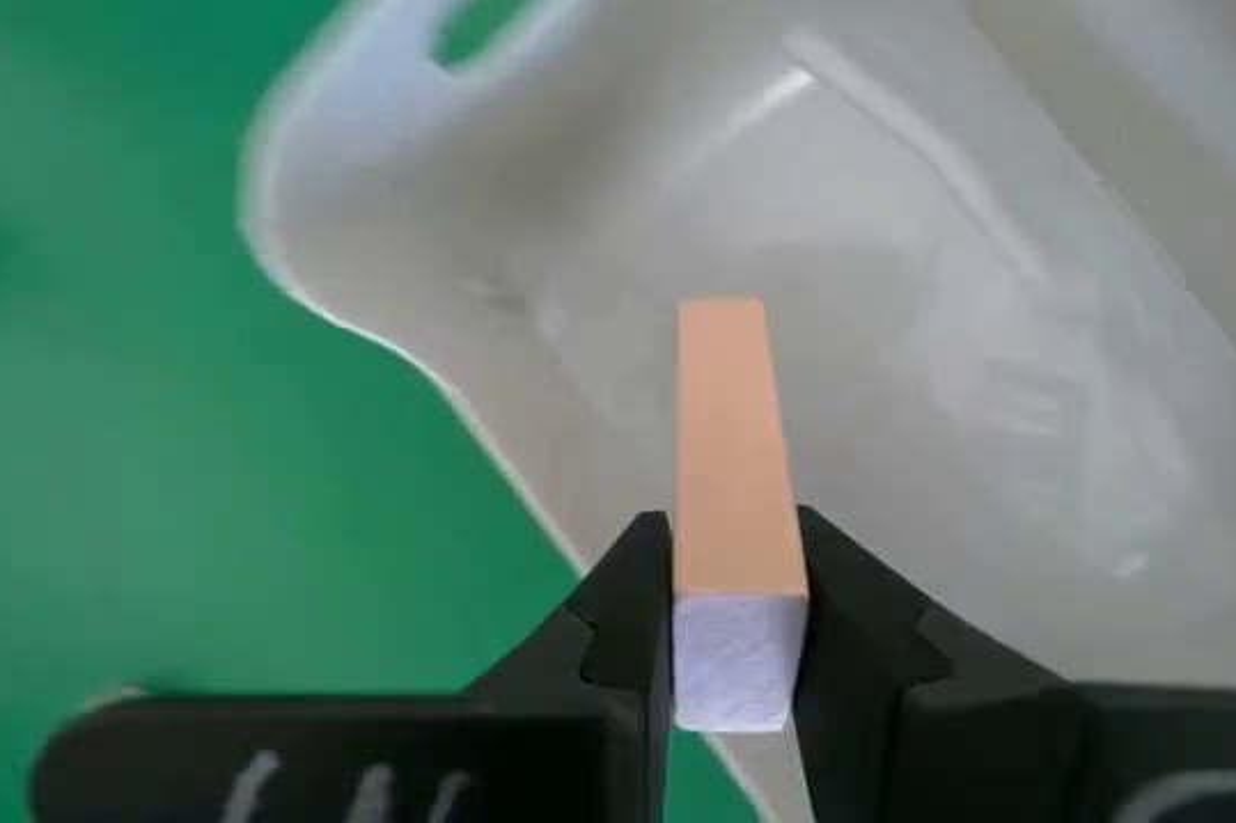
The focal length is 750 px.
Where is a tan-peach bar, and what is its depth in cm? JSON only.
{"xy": [730, 445], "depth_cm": 9.9}
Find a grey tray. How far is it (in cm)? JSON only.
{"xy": [1003, 342], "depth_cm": 16.4}
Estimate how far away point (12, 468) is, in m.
0.237
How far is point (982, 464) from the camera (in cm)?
16.7
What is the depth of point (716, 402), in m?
0.108
